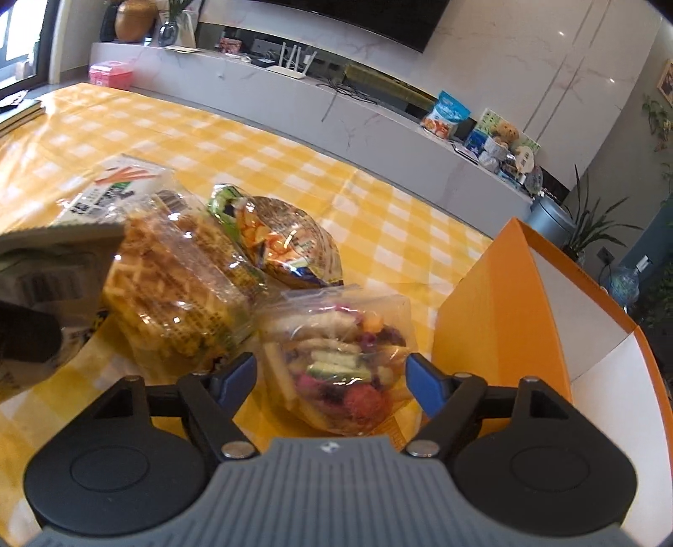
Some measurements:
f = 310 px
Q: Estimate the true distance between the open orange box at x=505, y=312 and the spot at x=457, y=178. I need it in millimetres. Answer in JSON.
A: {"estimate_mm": 1464}
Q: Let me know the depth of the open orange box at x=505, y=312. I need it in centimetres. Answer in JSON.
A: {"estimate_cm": 16.2}
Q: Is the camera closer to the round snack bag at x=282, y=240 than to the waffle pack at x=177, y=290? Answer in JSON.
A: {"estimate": false}
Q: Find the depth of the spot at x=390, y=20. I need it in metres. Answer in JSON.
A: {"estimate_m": 1.124}
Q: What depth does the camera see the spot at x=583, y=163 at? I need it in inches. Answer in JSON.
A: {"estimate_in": 51.7}
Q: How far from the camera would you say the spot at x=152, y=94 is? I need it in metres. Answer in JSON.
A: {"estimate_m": 1.428}
